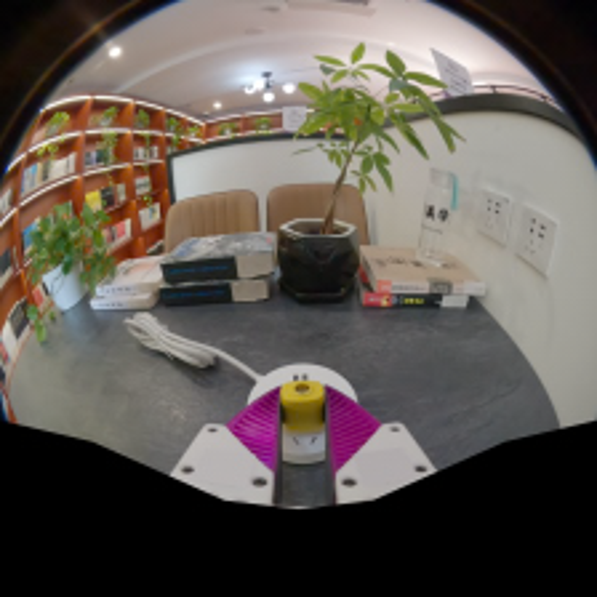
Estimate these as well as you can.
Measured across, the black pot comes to 5.0 inches.
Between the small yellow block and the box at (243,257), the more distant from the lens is the box.
